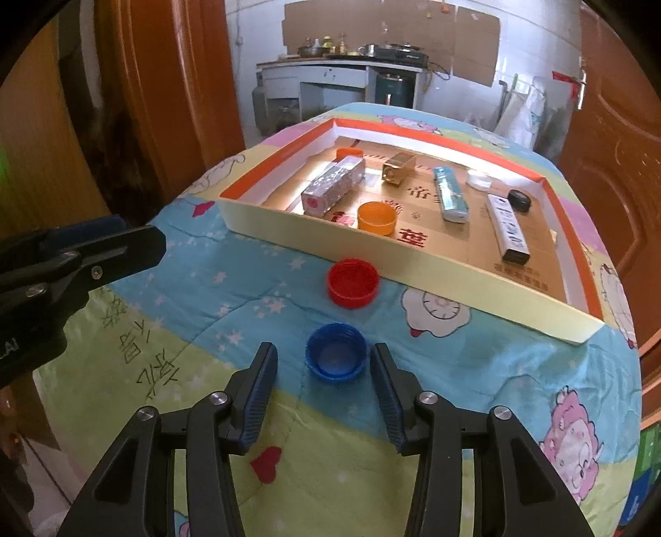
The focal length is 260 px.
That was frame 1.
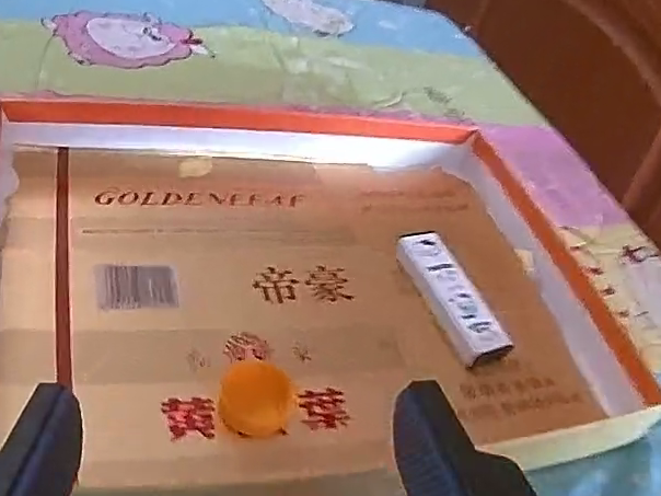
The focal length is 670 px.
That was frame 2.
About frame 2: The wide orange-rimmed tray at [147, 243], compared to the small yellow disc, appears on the left side in the image.
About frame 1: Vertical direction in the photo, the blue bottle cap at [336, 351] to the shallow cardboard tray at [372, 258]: up.
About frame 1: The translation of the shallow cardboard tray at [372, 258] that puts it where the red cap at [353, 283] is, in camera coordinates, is 0.4 inches to the left, 0.6 inches down and 0.0 inches back.
